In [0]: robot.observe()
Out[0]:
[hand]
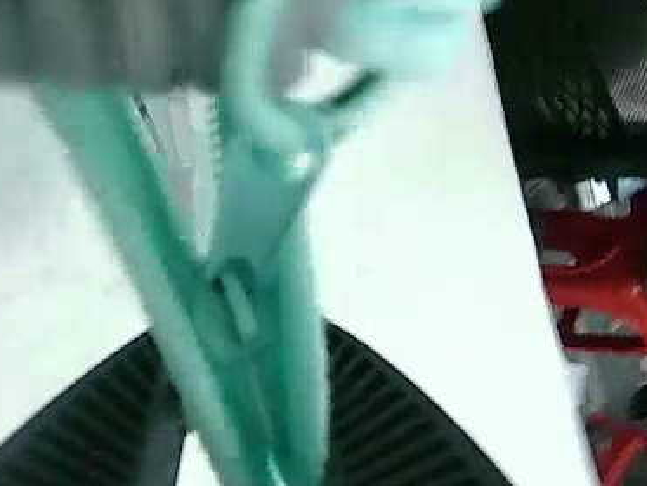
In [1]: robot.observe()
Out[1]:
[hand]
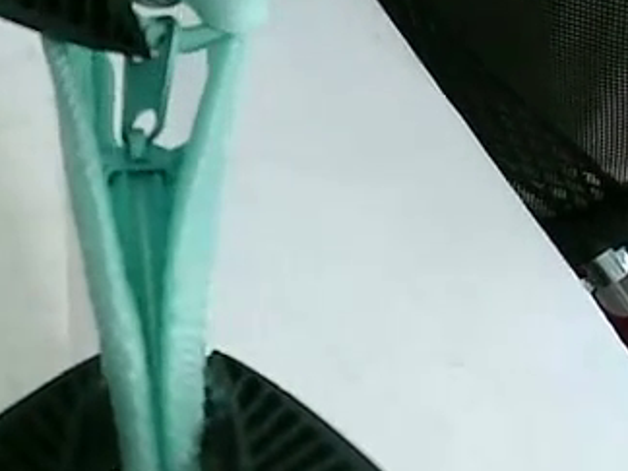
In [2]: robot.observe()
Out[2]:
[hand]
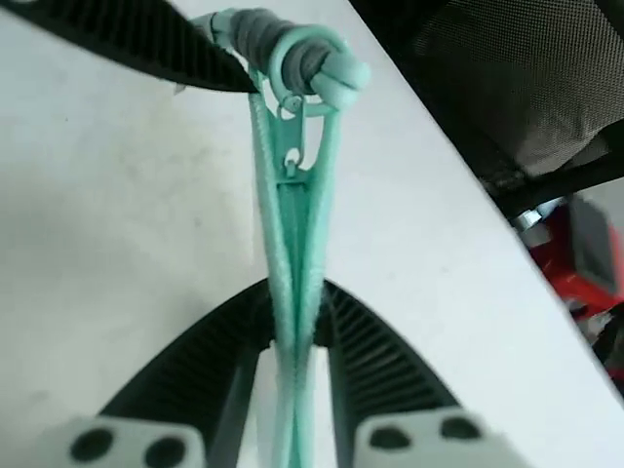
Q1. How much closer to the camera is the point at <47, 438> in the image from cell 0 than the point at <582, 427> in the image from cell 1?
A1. 38.3 cm

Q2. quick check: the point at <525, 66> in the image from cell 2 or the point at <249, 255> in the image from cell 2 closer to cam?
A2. The point at <249, 255> in the image from cell 2

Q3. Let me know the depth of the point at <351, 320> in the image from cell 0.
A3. 42.2 cm

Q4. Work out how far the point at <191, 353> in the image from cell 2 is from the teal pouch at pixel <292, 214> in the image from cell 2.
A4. 5.3 cm

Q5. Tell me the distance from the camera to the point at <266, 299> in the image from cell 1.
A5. 38.3 cm

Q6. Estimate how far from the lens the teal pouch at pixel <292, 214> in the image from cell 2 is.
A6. 13.8 cm

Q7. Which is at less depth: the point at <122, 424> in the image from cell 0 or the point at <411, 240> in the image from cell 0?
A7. The point at <122, 424> in the image from cell 0

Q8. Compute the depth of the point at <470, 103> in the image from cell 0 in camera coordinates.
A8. 49.1 cm

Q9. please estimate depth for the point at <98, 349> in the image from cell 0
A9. 32.8 cm

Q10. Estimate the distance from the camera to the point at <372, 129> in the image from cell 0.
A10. 43.4 cm

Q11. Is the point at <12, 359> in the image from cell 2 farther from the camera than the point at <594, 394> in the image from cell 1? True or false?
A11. False

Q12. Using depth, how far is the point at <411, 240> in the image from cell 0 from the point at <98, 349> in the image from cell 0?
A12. 19.9 cm

